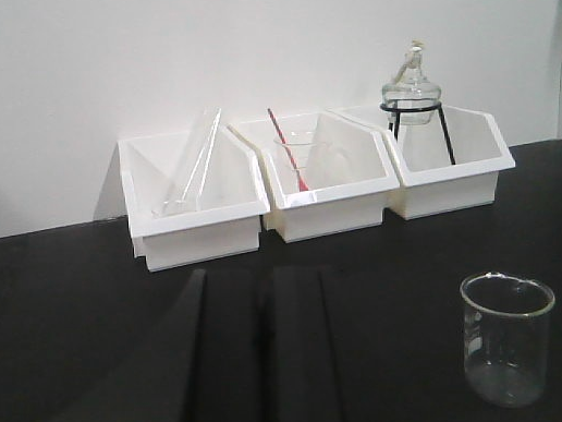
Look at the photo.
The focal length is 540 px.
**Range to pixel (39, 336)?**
approx. 0.490 m

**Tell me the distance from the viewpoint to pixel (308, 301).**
approx. 0.101 m

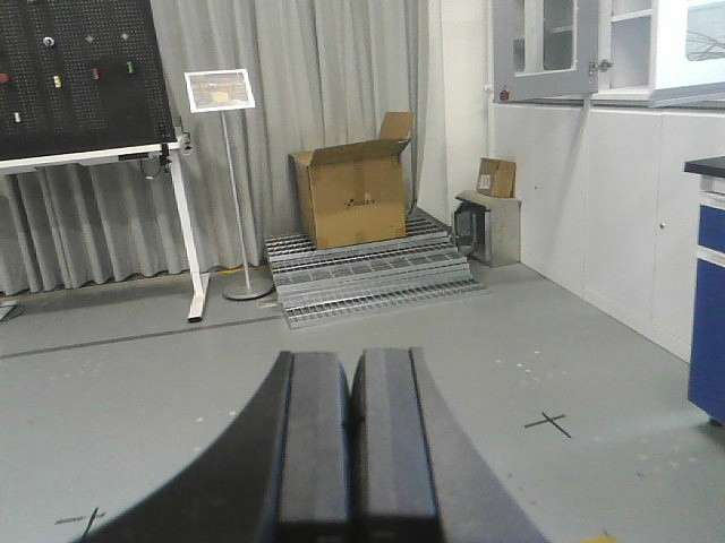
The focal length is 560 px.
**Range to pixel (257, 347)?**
approx. 2.316 m

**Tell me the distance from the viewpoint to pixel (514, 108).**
approx. 2.870 m

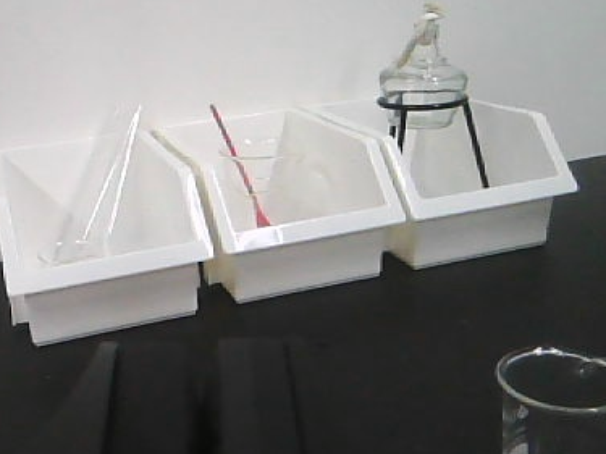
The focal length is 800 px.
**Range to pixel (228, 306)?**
approx. 0.630 m

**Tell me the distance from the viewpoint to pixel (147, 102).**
approx. 0.765 m

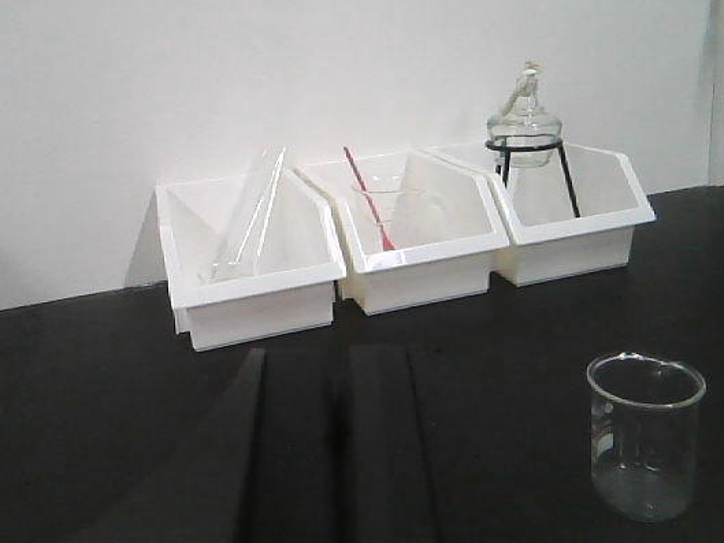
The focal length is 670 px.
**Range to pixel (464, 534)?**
approx. 0.076 m

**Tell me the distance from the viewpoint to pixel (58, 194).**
approx. 0.708 m

